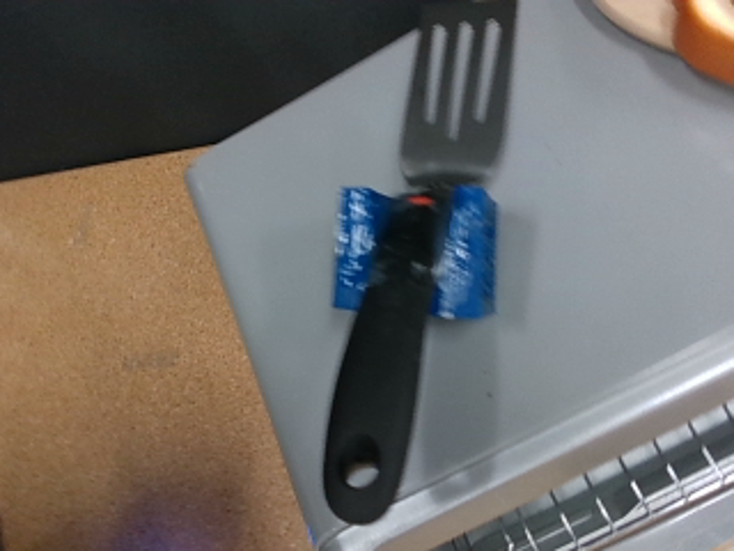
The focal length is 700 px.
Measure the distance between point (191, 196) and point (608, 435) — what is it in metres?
0.201

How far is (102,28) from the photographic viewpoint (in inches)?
20.08

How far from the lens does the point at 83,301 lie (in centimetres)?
61.7

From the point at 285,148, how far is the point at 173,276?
1.084ft

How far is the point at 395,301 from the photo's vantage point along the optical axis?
0.682 ft

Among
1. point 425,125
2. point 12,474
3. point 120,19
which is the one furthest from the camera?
point 12,474

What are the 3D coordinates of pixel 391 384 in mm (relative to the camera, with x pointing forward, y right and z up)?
(194, 3, -31)

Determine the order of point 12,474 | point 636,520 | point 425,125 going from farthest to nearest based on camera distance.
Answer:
point 12,474, point 636,520, point 425,125

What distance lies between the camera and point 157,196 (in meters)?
0.638

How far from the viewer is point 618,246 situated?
25.1cm

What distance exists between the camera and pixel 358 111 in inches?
11.87

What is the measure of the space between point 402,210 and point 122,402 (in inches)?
16.40

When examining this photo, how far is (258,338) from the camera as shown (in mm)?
281

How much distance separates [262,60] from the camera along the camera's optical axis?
0.551 metres

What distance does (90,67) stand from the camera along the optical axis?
21.55 inches

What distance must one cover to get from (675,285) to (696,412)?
44 mm

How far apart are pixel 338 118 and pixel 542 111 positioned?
0.283 ft

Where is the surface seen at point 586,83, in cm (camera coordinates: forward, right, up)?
(27.6, 8.1, 7.5)

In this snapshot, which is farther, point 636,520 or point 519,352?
point 636,520

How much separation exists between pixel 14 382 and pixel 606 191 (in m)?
0.539

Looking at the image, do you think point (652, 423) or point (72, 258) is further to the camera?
point (72, 258)

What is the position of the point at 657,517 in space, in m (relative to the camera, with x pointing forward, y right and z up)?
(0.371, 0.146, -0.128)

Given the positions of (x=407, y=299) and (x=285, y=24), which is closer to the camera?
(x=407, y=299)
